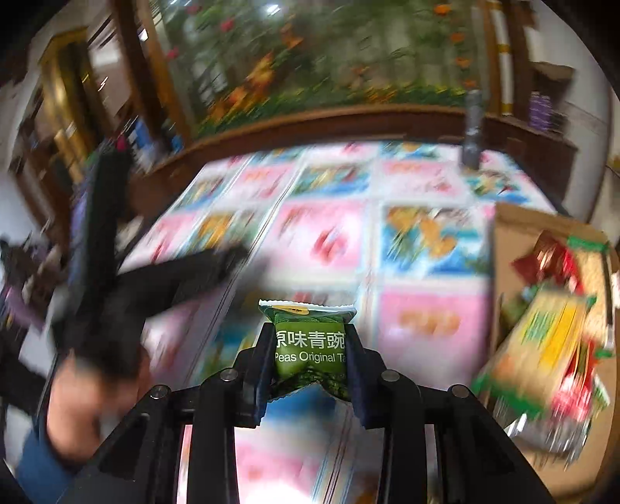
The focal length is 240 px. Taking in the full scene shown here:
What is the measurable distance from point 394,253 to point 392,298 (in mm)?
57

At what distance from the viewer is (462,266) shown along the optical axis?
204 mm

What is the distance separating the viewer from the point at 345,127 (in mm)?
1021

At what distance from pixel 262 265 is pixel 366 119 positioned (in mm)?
1065

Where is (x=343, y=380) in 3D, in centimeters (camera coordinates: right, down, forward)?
(1.6, 4.8, 9.4)

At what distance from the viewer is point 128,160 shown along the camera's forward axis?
0.089 metres

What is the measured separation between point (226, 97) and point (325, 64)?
1.832 ft

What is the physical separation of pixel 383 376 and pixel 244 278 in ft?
0.688

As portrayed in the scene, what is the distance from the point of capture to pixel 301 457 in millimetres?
125

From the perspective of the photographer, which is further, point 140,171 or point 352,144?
point 140,171

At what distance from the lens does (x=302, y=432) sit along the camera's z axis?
0.452 feet

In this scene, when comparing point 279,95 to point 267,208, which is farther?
point 279,95

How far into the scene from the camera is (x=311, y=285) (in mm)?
229

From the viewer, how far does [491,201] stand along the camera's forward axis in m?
0.264

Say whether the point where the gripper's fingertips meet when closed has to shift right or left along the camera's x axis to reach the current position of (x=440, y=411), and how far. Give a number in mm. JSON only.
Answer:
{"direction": "right", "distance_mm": 43}

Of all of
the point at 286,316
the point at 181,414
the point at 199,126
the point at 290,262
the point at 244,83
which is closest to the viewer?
the point at 181,414

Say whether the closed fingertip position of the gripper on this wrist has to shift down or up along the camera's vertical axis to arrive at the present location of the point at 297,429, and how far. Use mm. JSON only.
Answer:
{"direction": "down", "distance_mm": 77}

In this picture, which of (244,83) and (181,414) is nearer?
(181,414)

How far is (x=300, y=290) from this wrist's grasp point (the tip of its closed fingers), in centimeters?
10.0

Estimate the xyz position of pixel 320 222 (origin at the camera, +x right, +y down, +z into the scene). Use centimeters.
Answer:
(1.8, -5.7, 29.8)

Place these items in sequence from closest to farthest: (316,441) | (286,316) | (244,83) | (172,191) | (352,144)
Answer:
(286,316) < (316,441) < (352,144) < (244,83) < (172,191)

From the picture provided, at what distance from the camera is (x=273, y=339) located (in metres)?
0.099

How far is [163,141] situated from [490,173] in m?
1.637

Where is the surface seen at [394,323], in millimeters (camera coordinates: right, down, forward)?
(72, 46, 182)

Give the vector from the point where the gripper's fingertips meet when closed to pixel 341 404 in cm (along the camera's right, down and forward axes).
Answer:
(2.4, 6.0, 1.8)

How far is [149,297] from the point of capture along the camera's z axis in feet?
0.316

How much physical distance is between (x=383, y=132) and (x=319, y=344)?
120.8 cm
